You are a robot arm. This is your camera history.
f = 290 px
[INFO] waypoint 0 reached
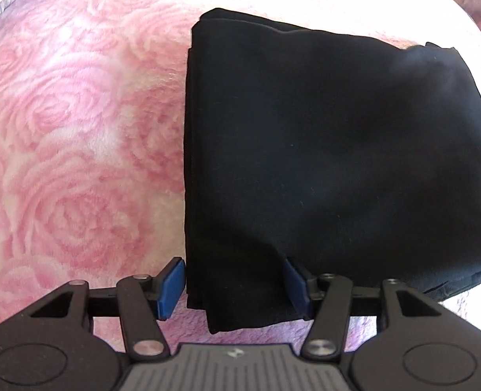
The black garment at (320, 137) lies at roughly 18.4 cm from the camera.
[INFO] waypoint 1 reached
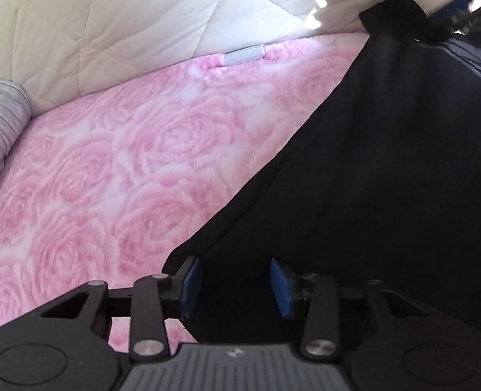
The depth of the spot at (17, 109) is 37.9 cm.
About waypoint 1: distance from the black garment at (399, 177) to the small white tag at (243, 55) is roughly 22.2 cm
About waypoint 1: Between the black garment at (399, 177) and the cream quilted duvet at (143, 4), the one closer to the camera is the black garment.
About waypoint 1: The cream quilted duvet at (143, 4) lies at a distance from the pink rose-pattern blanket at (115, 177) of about 19.3 cm.
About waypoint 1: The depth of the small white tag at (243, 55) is 30.0 cm.
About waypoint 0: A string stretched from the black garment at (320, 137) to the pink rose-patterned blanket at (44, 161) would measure 20.5 cm.
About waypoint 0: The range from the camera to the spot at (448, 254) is 17.3 cm.
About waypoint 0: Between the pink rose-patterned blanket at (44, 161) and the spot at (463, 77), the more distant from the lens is the spot at (463, 77).
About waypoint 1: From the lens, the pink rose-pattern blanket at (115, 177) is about 28.6 cm away.
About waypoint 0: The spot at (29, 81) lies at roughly 21.6 cm from the camera.
